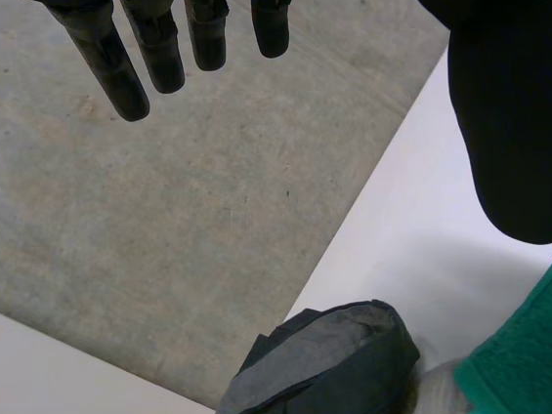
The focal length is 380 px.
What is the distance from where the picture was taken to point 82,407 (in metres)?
0.489

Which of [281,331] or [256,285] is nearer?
[281,331]

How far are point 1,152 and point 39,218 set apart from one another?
10.2 centimetres

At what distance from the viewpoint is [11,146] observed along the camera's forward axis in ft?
1.752

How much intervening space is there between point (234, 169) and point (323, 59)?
0.215m

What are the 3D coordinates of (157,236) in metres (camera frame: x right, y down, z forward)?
(-0.177, 0.044, 0.577)

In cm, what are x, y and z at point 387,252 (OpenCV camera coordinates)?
(12.5, 5.1, 42.7)

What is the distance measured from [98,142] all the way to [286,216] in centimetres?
29.5

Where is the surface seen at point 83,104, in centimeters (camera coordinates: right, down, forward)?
(-27.0, -14.4, 54.0)

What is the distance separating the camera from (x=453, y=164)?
39.6 centimetres

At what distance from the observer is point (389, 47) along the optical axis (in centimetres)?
58.8

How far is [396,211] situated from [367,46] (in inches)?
11.07

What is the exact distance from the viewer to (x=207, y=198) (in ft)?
1.904

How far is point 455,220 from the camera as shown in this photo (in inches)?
13.54

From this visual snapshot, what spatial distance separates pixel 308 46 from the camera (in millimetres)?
572

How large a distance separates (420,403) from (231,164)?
0.420m

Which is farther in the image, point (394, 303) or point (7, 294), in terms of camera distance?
point (7, 294)

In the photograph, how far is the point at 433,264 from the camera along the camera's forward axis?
0.340 m

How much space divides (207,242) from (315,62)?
12.52 inches

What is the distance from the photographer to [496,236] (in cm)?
28.6
